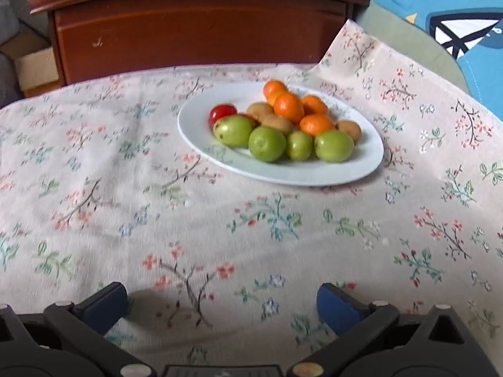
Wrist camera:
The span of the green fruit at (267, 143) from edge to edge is 2.9 cm.
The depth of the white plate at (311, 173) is 22.0 cm.
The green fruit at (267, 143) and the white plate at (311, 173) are 4.1 cm apart.
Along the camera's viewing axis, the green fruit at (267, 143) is 21.7 cm out.
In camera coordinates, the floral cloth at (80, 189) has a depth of 21.9 cm.
